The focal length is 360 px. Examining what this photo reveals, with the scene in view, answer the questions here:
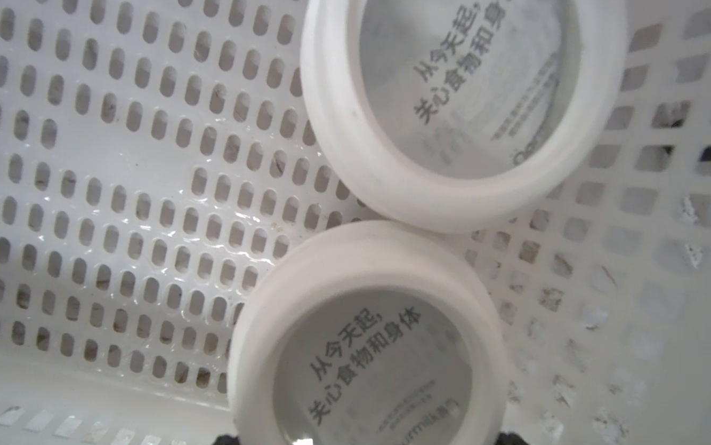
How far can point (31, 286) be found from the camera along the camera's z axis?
0.151 m

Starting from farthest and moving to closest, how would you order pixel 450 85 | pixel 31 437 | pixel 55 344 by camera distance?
pixel 55 344, pixel 31 437, pixel 450 85

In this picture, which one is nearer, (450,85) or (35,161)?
(450,85)

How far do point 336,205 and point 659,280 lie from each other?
109 mm

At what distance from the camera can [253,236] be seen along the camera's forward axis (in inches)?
6.00

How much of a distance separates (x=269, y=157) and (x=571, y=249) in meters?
0.113

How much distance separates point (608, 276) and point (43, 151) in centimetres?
20.0

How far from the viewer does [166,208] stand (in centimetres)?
15.3

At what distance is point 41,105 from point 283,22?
9.7 centimetres

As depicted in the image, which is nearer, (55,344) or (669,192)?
(669,192)

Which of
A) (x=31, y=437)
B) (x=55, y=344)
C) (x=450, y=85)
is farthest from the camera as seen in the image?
(x=55, y=344)

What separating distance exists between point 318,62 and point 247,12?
0.088 m

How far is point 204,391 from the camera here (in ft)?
0.523

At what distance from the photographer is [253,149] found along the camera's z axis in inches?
5.96

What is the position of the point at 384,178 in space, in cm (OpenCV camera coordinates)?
(0.6, -0.8, 7.4)

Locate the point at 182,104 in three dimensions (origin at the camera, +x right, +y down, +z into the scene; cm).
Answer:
(-6.7, -4.2, 14.6)

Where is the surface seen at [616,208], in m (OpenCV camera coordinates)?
(0.069, -0.003, 0.092)

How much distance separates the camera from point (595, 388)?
0.085 metres

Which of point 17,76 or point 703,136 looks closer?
point 703,136

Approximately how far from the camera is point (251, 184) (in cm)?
15.2

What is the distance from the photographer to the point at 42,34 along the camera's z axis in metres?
0.143

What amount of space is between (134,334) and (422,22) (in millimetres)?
158

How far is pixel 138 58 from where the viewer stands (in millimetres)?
144
